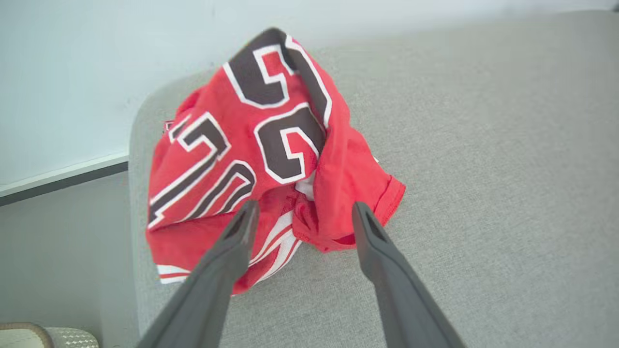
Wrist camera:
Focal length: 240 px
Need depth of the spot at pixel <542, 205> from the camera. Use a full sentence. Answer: The camera is separated from the spot at pixel <542, 205> by 204 millimetres.
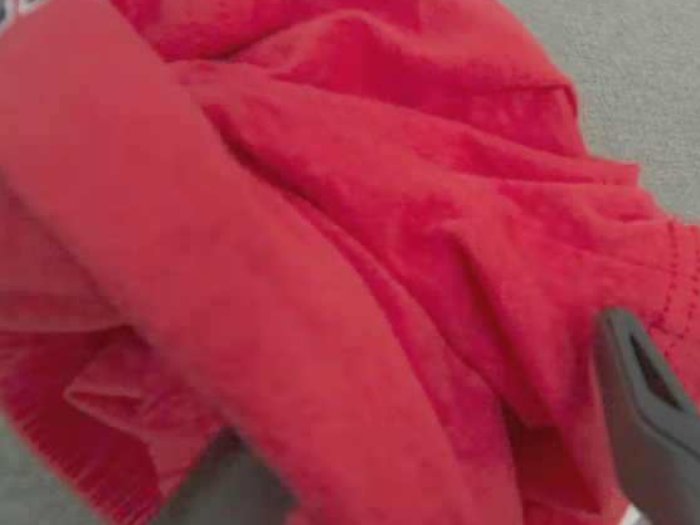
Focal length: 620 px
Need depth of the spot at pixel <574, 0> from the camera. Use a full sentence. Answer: The camera is separated from the spot at pixel <574, 0> by 233 millimetres.
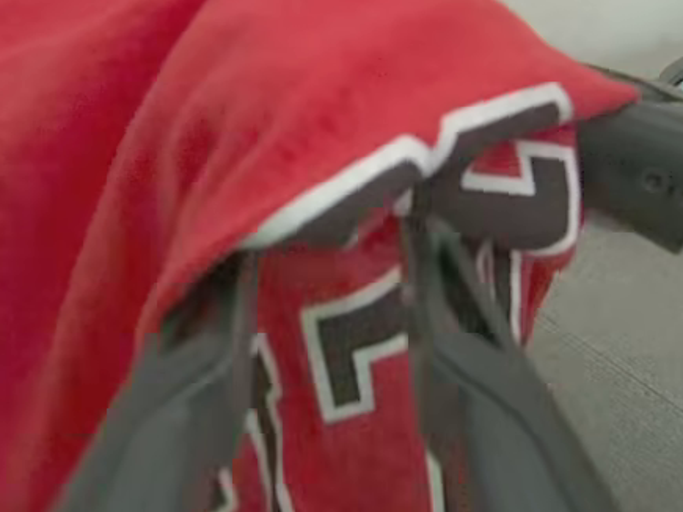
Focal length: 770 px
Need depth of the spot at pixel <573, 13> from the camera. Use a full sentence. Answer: The camera is separated from the spot at pixel <573, 13> by 1047 millimetres.
